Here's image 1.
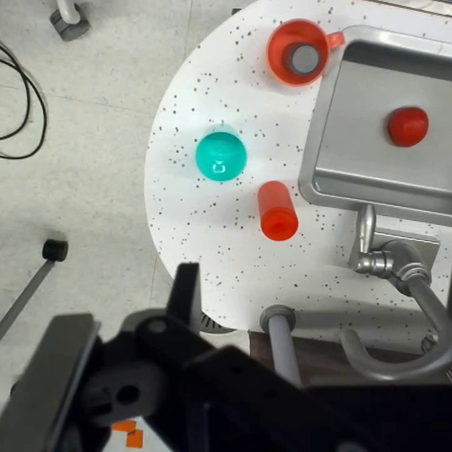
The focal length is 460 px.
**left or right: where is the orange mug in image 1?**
right

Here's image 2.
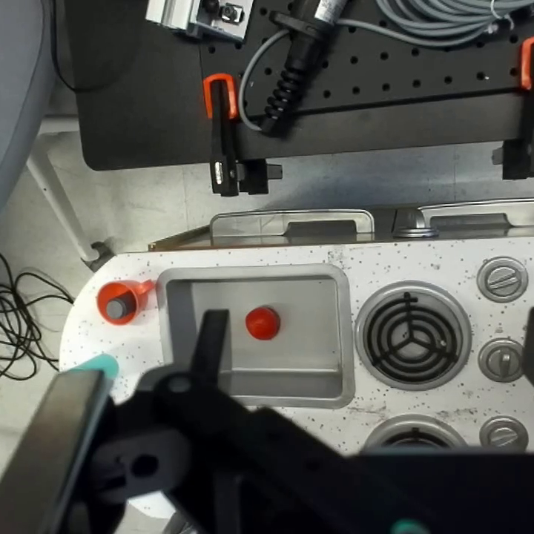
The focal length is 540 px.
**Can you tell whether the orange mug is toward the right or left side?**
left

